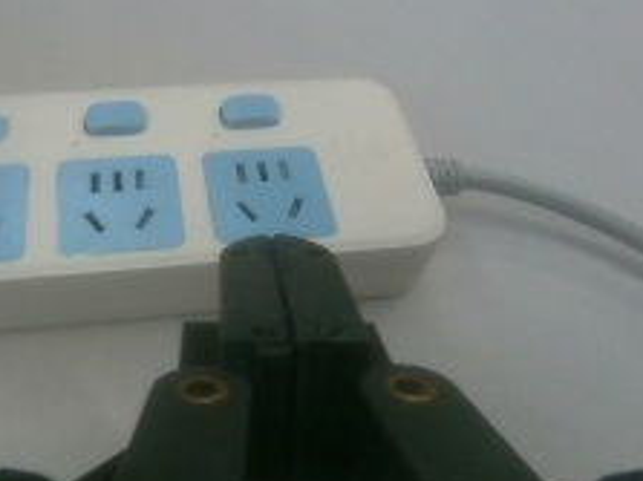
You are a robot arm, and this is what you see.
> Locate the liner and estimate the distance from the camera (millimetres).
I can't answer that: there isn't a liner in the photo.
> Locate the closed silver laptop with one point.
I can't answer that: there isn't a closed silver laptop in the photo.
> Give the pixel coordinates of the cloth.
I can't find the cloth in this picture.
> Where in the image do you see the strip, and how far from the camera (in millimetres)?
column 139, row 203, 170 mm
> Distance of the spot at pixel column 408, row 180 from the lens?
193 mm
